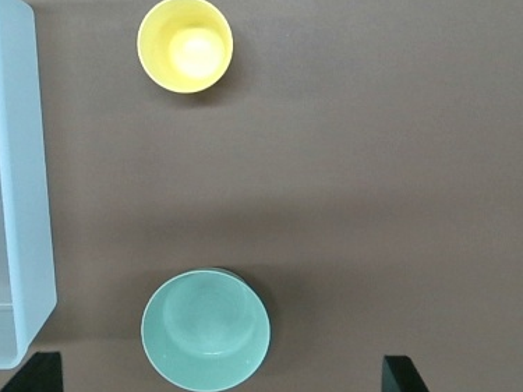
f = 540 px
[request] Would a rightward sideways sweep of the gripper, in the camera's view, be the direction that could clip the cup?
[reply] No.
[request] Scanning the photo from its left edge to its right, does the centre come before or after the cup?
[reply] After.
